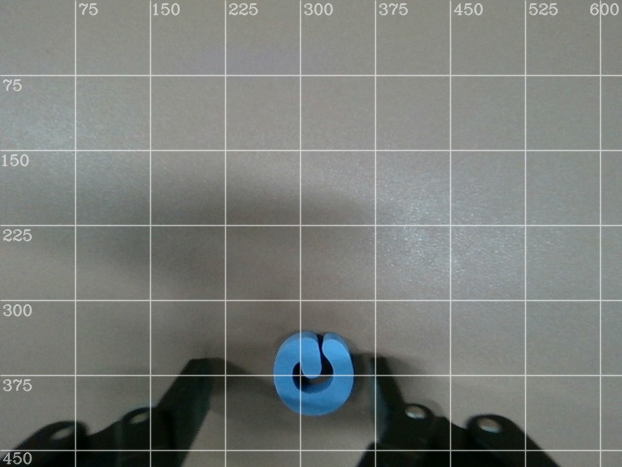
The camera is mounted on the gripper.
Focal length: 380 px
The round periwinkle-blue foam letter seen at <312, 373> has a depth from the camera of 142 millimeters.
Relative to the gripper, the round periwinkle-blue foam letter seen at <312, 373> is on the right.
